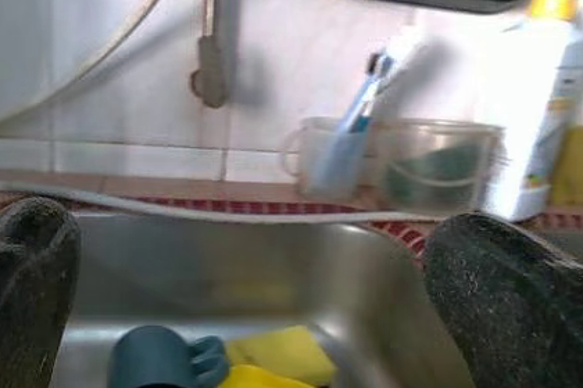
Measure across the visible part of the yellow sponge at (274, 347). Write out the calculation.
True size ~ 9.5 cm
Endpoints: (239, 338), (332, 362)
Apparent size = sqrt((332 - 239)**2 + (362 - 338)**2) = 96 px
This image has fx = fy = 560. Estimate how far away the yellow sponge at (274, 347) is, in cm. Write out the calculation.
Depth = focal length * true size / apparent size = 560 * 9.5 / 96 = 55.4 cm
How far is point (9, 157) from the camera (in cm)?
60.9
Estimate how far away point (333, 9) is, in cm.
59.1
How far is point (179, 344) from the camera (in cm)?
49.3
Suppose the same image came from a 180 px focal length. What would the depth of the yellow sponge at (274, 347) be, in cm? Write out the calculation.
Depth = focal length * true size / apparent size = 180 * 9.5 / 96 = 17.8 cm
